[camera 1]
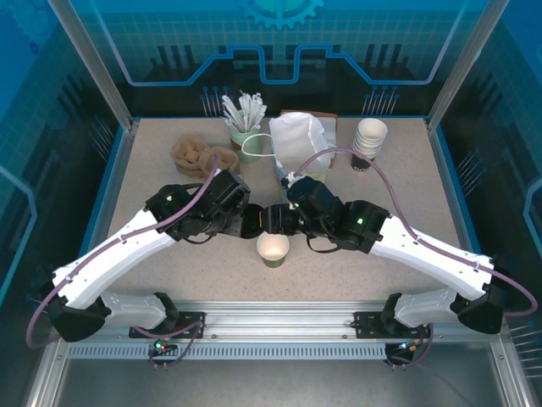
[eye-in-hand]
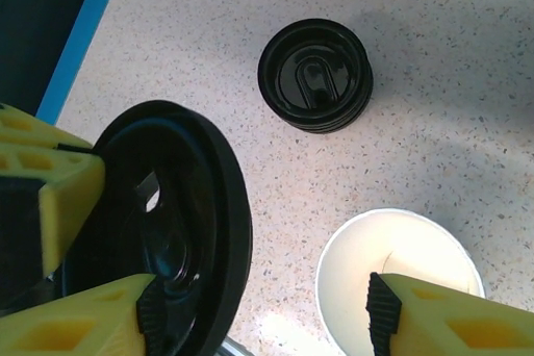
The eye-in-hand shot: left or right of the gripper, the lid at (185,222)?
left
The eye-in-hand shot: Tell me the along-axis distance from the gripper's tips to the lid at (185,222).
3.5 cm
